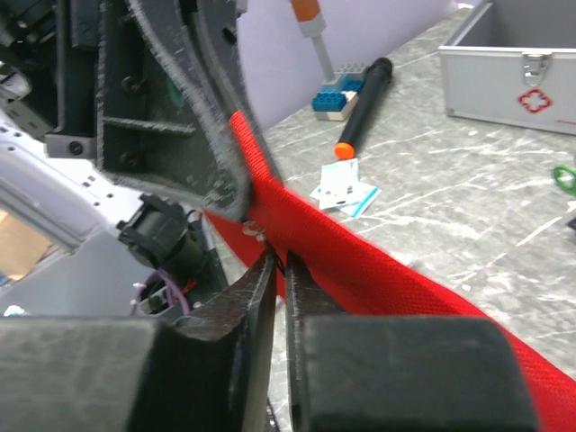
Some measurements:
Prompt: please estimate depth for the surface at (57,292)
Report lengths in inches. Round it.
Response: about 27 in

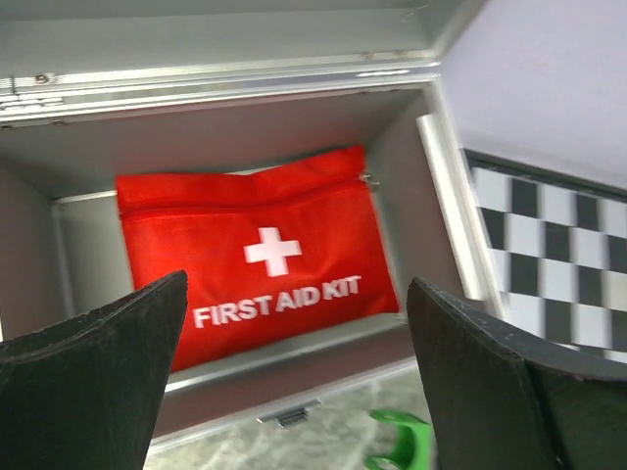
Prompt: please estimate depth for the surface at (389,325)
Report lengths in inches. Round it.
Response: about 12 in

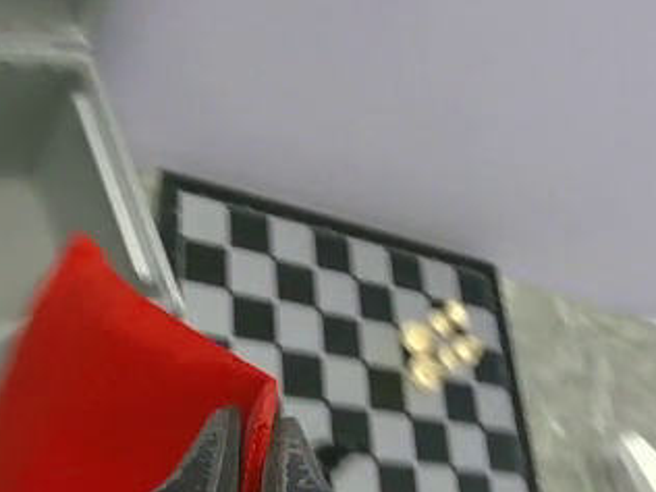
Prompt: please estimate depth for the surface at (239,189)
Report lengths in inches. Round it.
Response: about 25 in

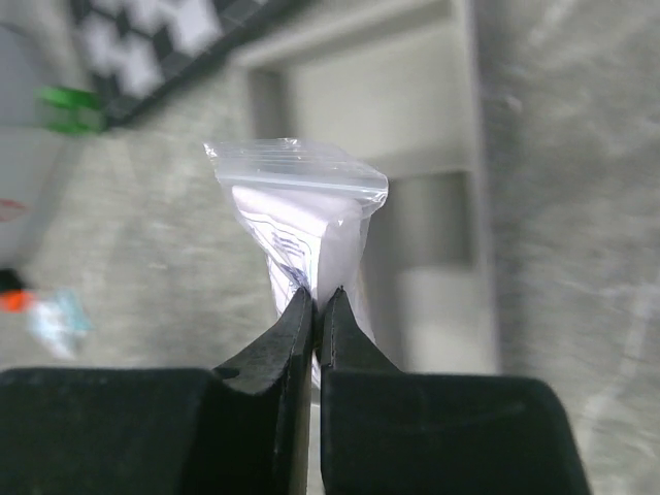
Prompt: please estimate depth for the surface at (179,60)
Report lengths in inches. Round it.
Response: about 12 in

